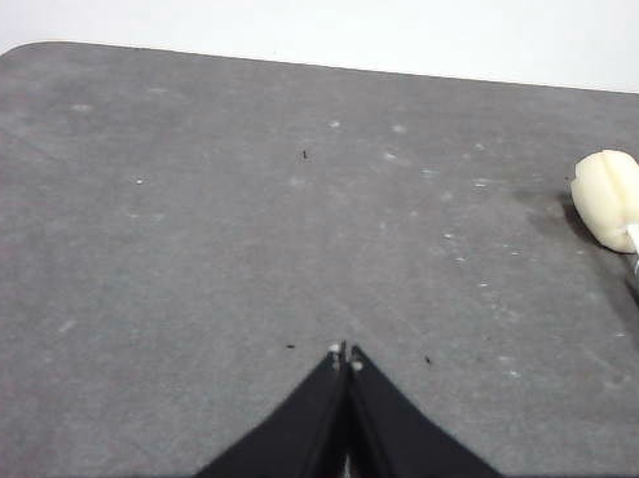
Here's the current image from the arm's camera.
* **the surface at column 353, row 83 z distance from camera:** 687 mm
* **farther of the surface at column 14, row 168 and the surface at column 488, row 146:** the surface at column 488, row 146
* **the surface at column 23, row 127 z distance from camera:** 504 mm
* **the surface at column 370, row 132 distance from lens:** 564 mm
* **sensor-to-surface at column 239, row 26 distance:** 704 mm
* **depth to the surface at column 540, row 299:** 357 mm
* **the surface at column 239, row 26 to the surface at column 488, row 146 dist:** 335 mm
